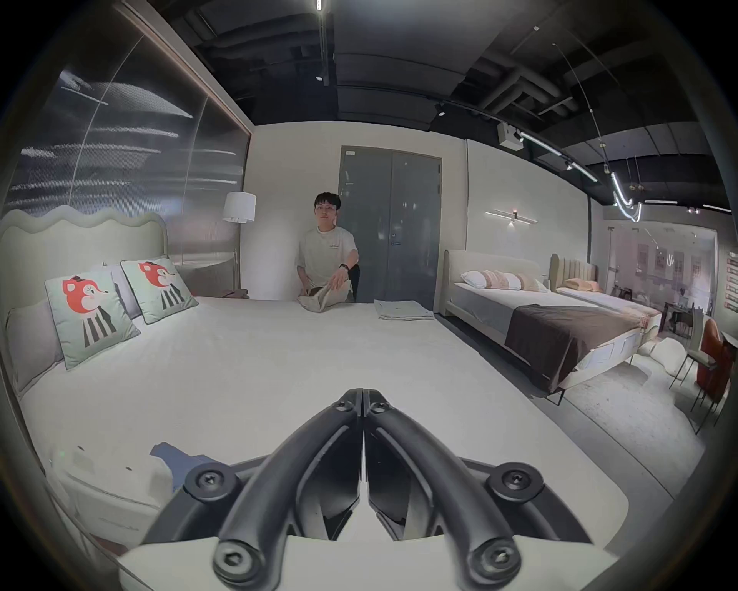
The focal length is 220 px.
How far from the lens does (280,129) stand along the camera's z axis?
2356mm

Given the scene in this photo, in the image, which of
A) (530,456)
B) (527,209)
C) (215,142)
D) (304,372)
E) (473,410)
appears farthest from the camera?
(527,209)

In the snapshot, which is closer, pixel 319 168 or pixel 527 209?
pixel 319 168

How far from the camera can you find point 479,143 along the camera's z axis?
262.7 centimetres

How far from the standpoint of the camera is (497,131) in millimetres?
2618

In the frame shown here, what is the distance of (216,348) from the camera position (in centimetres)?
61.9

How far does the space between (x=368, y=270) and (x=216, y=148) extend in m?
2.477

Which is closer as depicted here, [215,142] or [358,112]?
[215,142]

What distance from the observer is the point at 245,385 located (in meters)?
0.463

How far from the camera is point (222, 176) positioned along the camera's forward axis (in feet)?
6.427

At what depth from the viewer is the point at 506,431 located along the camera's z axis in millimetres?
343

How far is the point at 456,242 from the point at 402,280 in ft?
3.208

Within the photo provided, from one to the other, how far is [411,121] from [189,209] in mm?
2918

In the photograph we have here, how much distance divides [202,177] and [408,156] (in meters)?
2.586

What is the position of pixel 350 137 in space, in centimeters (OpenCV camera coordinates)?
(-25.3, -218.2, 249.6)

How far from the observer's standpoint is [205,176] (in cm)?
163.1

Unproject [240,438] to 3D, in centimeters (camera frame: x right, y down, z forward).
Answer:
(-23.6, 26.1, 30.1)

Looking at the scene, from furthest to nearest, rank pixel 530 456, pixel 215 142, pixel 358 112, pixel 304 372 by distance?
1. pixel 358 112
2. pixel 215 142
3. pixel 304 372
4. pixel 530 456

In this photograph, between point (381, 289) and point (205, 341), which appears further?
point (381, 289)

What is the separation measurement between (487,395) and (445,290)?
102.70 inches

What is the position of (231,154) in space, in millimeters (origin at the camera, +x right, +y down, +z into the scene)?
(-1739, -1806, 2027)

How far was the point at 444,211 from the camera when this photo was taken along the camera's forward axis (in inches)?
111.98

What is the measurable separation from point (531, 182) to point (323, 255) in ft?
12.727
